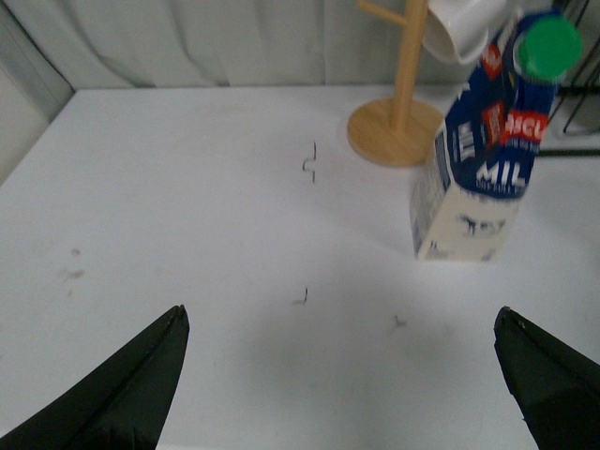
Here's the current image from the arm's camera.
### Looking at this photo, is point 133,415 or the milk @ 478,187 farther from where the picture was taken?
the milk @ 478,187

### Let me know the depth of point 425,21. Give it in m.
0.355 meters

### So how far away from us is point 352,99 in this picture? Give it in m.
0.527 meters

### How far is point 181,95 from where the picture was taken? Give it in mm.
567 millimeters

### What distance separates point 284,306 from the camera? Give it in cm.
34.1 centimeters

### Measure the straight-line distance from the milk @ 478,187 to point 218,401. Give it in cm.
25.0 centimeters

